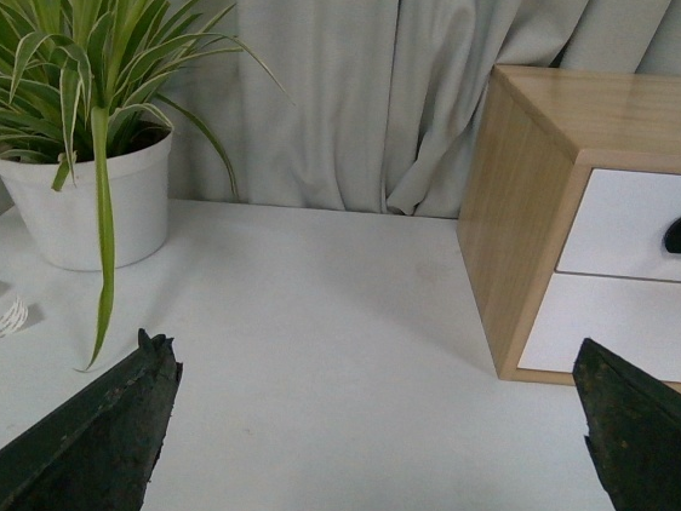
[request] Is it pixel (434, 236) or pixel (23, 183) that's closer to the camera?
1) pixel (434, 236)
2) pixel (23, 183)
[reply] 2
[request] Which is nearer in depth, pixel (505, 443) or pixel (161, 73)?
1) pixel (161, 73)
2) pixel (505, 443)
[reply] 2
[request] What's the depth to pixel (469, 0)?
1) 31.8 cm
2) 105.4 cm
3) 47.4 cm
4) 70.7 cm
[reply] 3
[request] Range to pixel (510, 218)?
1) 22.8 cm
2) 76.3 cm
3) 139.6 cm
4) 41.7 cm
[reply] 4
